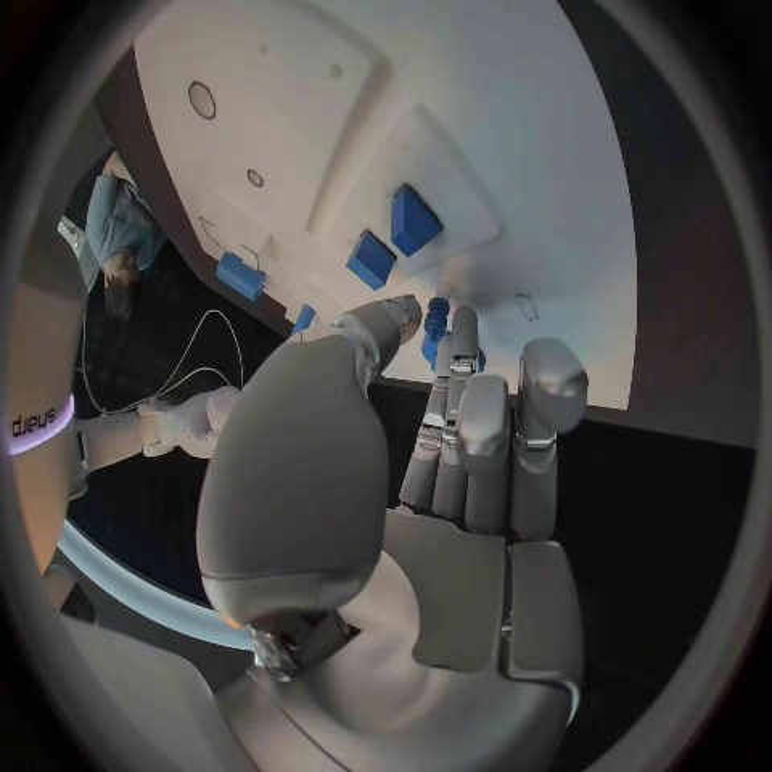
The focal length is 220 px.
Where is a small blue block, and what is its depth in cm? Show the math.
Location: (414, 224)
Endpoints: (393, 203), (426, 242)
Size in the image = √((426 − 393)² + (242 − 203)²) = 51 px
Real size ≈ 1.9 cm
Distance = focal length × real size ÷ size in the image = 220 × 1.9 ÷ 51 = 8.2 cm
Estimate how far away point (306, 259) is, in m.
0.169
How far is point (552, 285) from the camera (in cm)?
8.7
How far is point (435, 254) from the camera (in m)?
0.102
